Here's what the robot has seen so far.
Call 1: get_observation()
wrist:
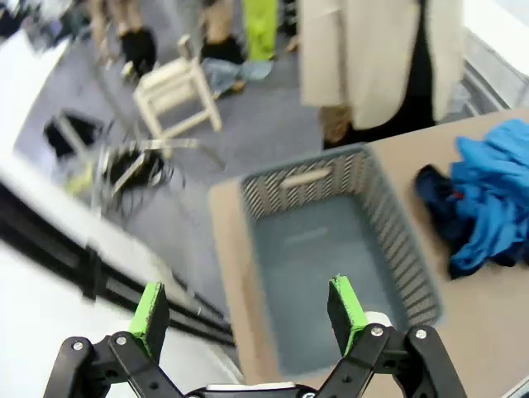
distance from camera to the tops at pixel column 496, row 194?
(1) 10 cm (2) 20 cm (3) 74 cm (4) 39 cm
(4)
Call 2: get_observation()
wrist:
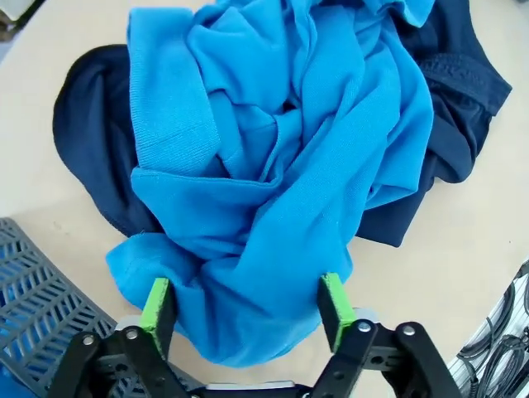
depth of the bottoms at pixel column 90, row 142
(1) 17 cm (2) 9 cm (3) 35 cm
(1)
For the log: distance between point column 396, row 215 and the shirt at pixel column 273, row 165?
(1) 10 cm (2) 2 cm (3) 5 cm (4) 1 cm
(1)
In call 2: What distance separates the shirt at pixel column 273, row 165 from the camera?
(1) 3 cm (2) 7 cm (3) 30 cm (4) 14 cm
(4)
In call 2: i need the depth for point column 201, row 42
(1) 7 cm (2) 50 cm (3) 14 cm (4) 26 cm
(3)
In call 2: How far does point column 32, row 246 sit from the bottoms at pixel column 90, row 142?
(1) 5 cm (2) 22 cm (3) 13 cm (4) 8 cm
(3)
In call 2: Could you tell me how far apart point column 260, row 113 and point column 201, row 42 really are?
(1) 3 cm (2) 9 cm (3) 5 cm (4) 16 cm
(3)
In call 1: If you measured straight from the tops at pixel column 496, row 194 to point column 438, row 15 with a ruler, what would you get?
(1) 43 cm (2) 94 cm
(1)
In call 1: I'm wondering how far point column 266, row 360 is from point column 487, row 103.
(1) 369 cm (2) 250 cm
(2)
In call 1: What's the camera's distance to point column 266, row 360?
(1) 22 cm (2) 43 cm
(2)
